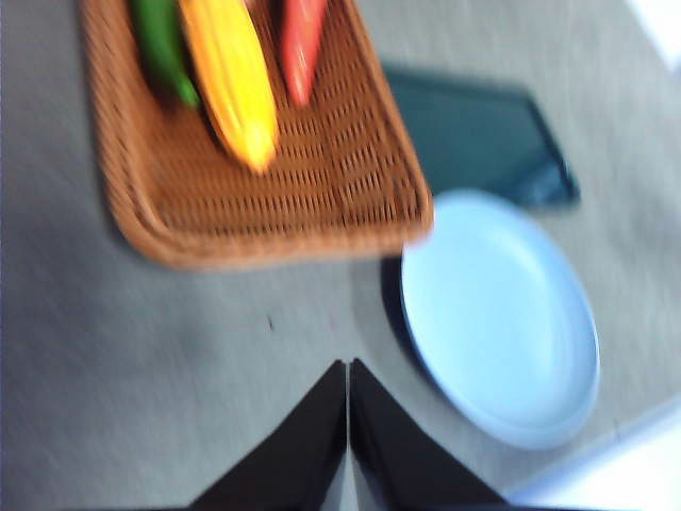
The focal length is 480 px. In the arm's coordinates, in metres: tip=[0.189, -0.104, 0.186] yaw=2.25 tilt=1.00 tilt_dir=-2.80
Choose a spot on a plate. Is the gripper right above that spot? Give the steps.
Plate: pixel (500, 320)
Spot straight below the gripper: (202, 470)
Offset right in the picture ~ 0.229 m
Offset up in the picture ~ 0.130 m
Picture right, in the arm's axes = (cos(yaw), sin(yaw)) = (cos(2.25), sin(2.25)) = (-0.628, 0.778)
Picture up, in the arm's axes = (-sin(yaw), cos(yaw)) = (-0.778, -0.628)
Move = offset right * picture right + offset up * picture up = 0.229 * (-0.628, 0.778) + 0.130 * (-0.778, -0.628) = (-0.245, 0.097) m
Target = tip + move = (0.189, -0.104) + (-0.245, 0.097) = (-0.056, -0.007) m
Distance to move = sqrt((-0.245)**2 + 0.097**2) = 0.264 m
Lined up (within 0.02 m)? 0.264 >= 0.02, so no
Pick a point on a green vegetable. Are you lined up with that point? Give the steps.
Green vegetable: pixel (163, 48)
Spot straight below the gripper: (202, 470)
Offset right in the picture ~ -0.073 m
Offset up in the picture ~ 0.238 m
Picture right, in the arm's axes = (cos(yaw), sin(yaw)) = (cos(2.25), sin(2.25)) = (-0.628, 0.778)
Picture up, in the arm's axes = (-sin(yaw), cos(yaw)) = (-0.778, -0.628)
Move = offset right * picture right + offset up * picture up = -0.073 * (-0.628, 0.778) + 0.238 * (-0.778, -0.628) = (-0.139, -0.206) m
Target = tip + move = (0.189, -0.104) + (-0.139, -0.206) = (0.050, -0.310) m
Distance to move = sqrt((-0.139)**2 + (-0.206)**2) = 0.249 m
Lined up (within 0.02 m)? 0.249 >= 0.02, so no
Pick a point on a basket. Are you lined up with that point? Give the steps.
Basket: pixel (267, 181)
Spot straight below the gripper: (202, 470)
Offset right in the picture ~ 0.011 m
Offset up in the picture ~ 0.183 m
Picture right, in the arm's axes = (cos(yaw), sin(yaw)) = (cos(2.25), sin(2.25)) = (-0.628, 0.778)
Picture up, in the arm's axes = (-sin(yaw), cos(yaw)) = (-0.778, -0.628)
Move = offset right * picture right + offset up * picture up = 0.011 * (-0.628, 0.778) + 0.183 * (-0.778, -0.628) = (-0.149, -0.106) m
Target = tip + move = (0.189, -0.104) + (-0.149, -0.106) = (0.040, -0.210) m
Distance to move = sqrt((-0.149)**2 + (-0.106)**2) = 0.183 m
Lined up (within 0.02 m)? 0.183 >= 0.02, so no
